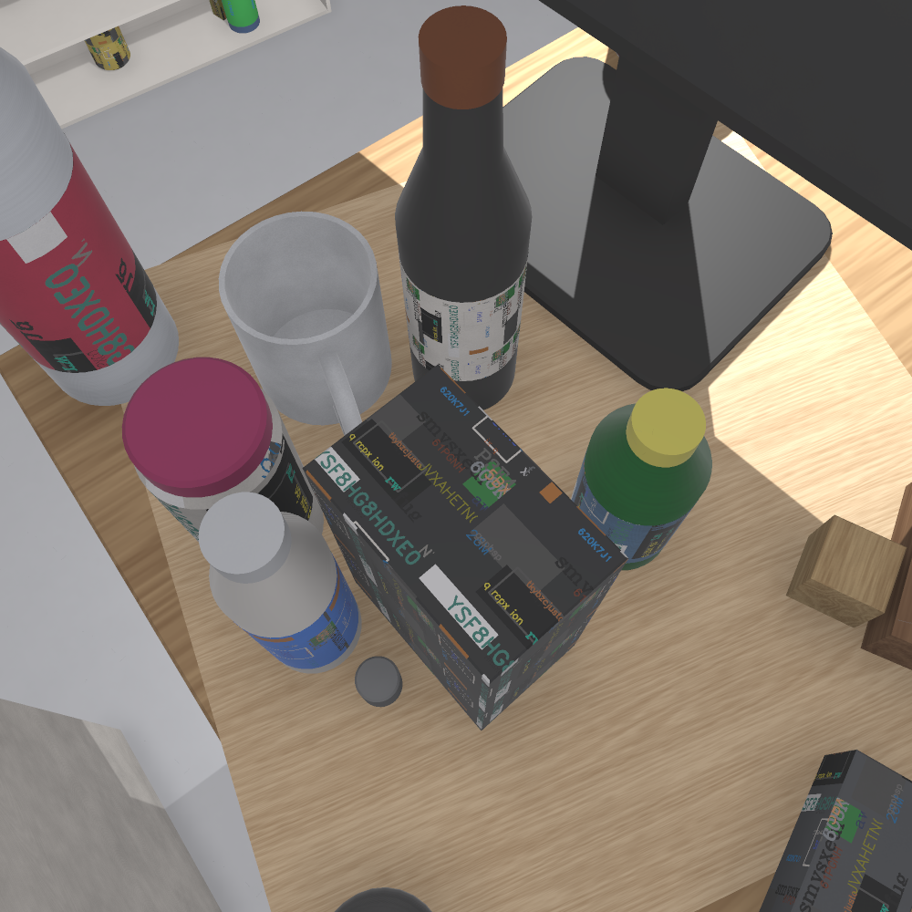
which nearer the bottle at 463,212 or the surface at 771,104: bottle at 463,212
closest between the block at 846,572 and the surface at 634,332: block at 846,572
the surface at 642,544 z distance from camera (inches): 16.3
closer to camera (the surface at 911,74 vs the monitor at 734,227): surface at 911,74
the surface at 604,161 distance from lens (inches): 20.8
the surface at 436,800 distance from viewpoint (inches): 16.3
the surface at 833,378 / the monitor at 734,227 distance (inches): 4.4
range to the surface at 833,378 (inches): 19.6
